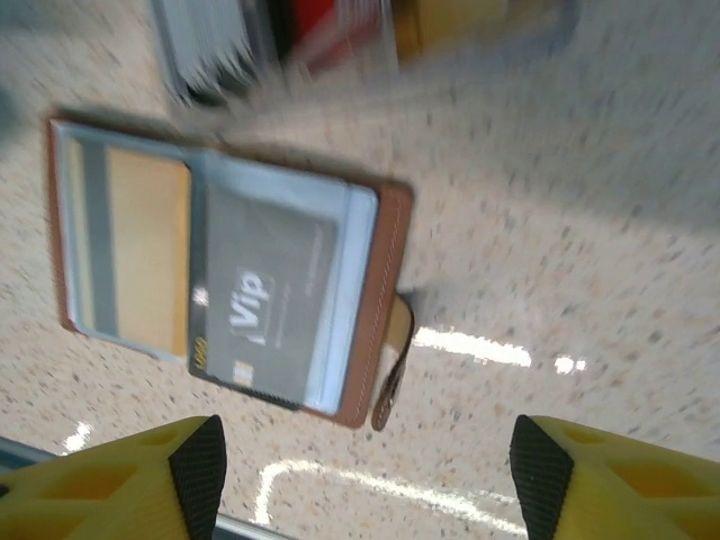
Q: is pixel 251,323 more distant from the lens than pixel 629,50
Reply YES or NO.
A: YES
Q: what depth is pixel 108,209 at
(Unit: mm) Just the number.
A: 180
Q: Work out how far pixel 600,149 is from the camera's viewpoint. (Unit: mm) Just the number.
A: 134
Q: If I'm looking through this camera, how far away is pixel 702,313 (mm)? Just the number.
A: 141
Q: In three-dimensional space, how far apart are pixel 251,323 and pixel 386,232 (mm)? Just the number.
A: 68
